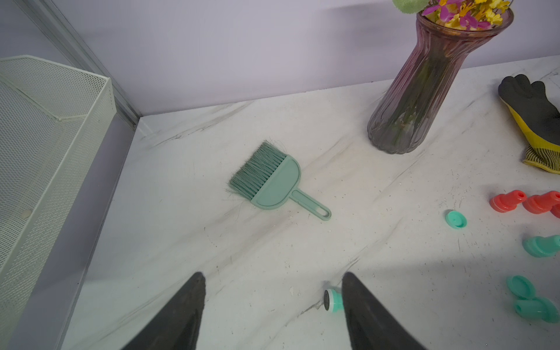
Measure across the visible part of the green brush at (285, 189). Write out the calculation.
True size ≈ 19.1 cm
Endpoints: (245, 163), (330, 218)
Apparent size = √((330 - 245)² + (218 - 163)²) = 101 px
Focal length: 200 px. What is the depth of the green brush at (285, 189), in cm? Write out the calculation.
Depth = focal length · true size / apparent size = 200 · 19.1 / 101 = 37.8 cm
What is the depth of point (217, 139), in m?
0.459
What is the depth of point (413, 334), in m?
0.257
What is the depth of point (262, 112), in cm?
48.9
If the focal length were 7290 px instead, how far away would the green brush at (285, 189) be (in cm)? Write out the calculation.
Depth = focal length · true size / apparent size = 7290 · 19.1 / 101 = 1378.6 cm
